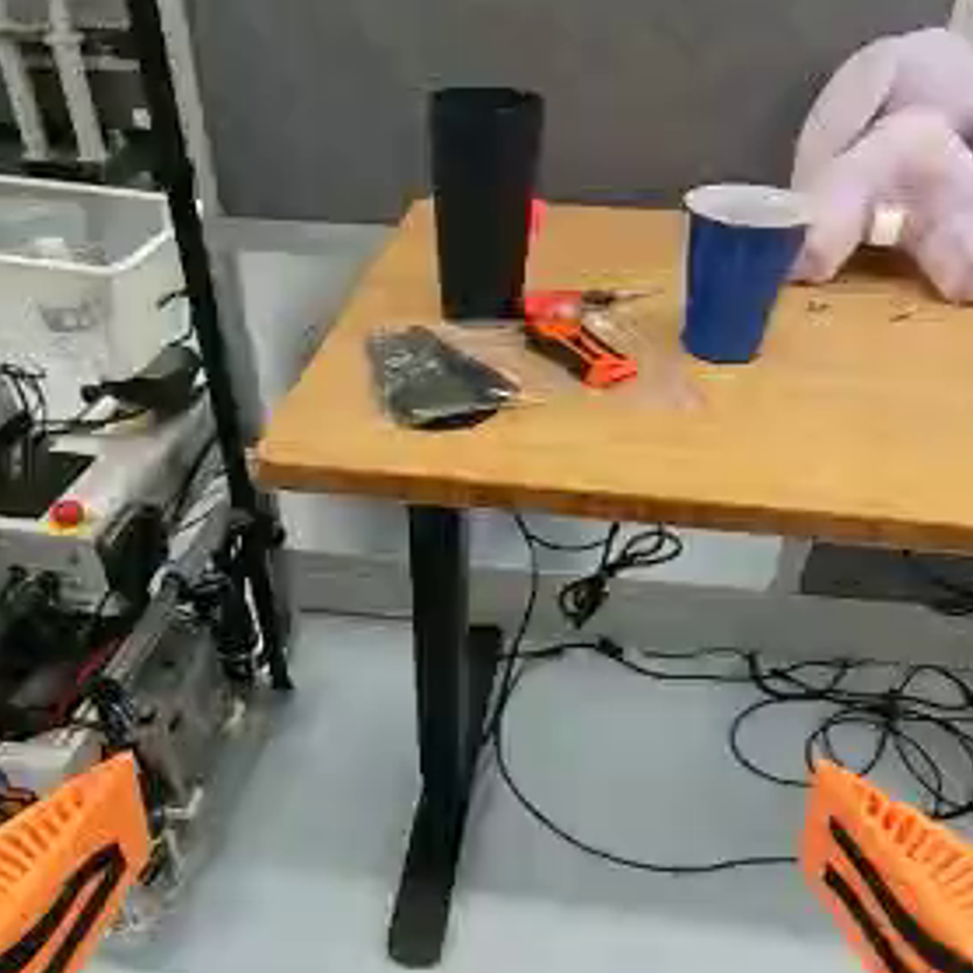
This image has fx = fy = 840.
the blue cup at (740, 278) width, estimated: 75 mm
true length of the blue cup at (740, 278): 131 mm
deeper of the pink plush toy at (915, 169) and the blue cup at (740, 278): the pink plush toy
the black cup at (481, 204) depth: 677 mm
Euclidean the blue cup at (740, 278)–the pink plush toy at (915, 169): 257 mm
